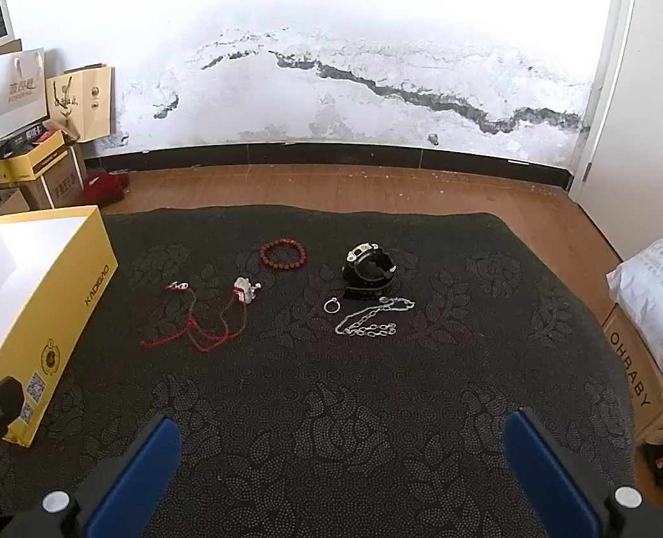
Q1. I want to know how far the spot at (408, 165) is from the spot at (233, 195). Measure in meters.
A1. Around 0.81 metres.

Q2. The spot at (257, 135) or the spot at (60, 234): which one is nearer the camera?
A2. The spot at (60, 234).

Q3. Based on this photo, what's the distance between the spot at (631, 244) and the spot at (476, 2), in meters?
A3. Around 1.20 metres.

